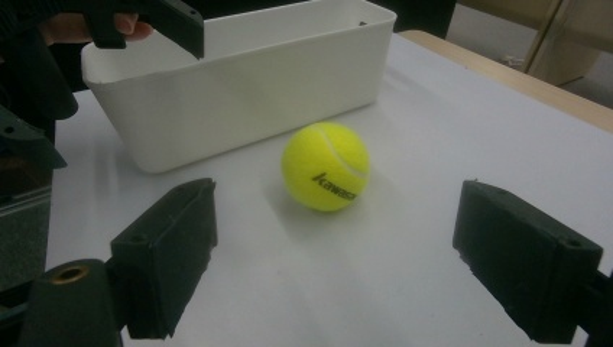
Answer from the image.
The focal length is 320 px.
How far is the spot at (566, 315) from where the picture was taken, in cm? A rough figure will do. Looks like 7 cm.
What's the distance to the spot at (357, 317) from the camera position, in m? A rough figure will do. Around 0.19 m.
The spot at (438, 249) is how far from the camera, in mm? Around 224 mm.
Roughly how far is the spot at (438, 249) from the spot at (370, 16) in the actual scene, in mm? 250 mm or so.
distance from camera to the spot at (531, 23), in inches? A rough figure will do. 57 in, roughly.
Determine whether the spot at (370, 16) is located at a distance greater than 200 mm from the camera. Yes
